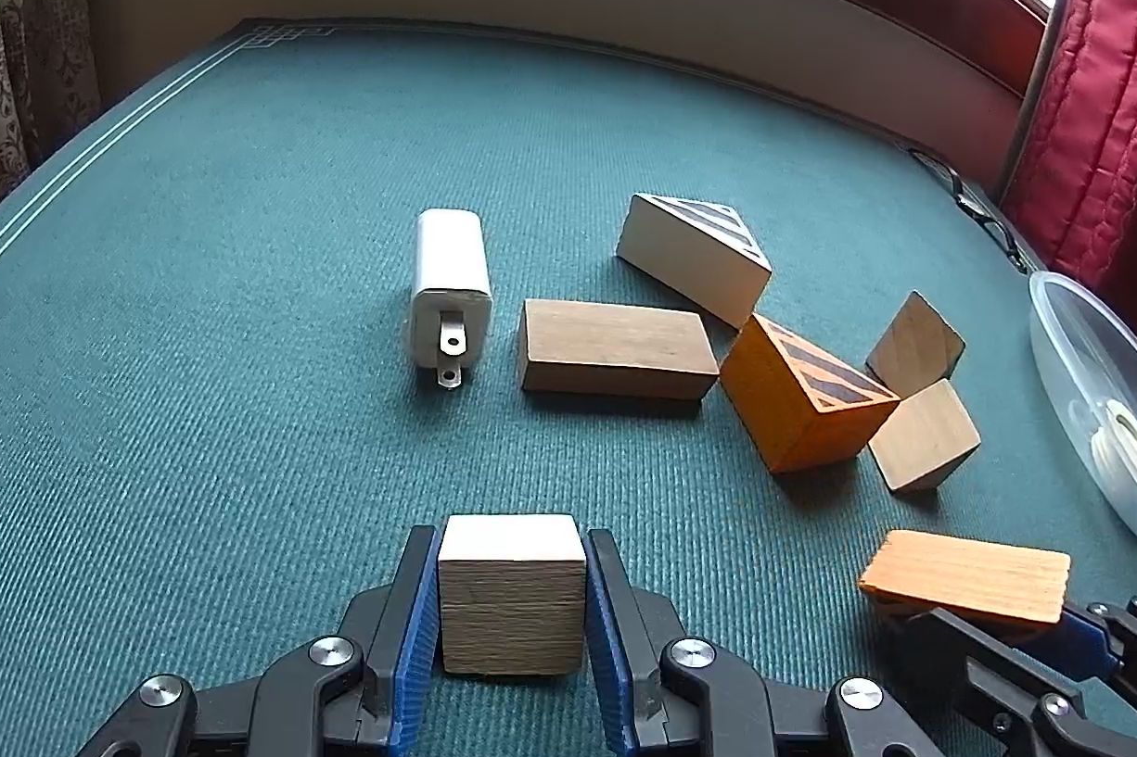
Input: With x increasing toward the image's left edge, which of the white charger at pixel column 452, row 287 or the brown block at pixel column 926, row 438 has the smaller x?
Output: The brown block
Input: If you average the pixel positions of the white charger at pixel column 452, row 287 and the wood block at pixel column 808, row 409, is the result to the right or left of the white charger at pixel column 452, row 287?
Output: Right
